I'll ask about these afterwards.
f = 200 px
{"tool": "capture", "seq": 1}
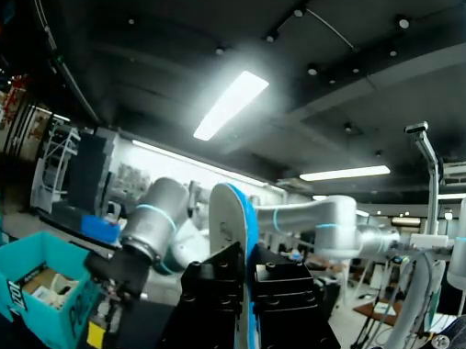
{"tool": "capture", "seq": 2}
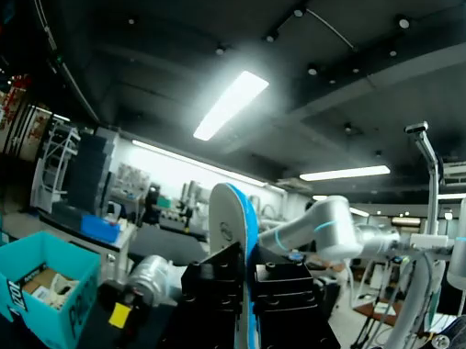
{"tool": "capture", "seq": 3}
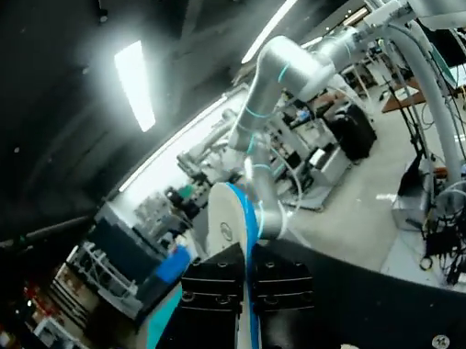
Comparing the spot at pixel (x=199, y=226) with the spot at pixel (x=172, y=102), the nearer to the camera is the spot at pixel (x=199, y=226).
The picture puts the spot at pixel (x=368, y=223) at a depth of 1.20 m.
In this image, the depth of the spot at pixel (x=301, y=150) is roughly 2.16 m.
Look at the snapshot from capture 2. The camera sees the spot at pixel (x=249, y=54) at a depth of 2.08 m.
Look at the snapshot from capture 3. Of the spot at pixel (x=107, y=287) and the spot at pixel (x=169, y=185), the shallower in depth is the spot at pixel (x=107, y=287).
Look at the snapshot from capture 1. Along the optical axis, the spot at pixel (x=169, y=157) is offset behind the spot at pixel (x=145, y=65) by 2.24 m.
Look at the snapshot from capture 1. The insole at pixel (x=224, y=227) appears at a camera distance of 0.14 m.
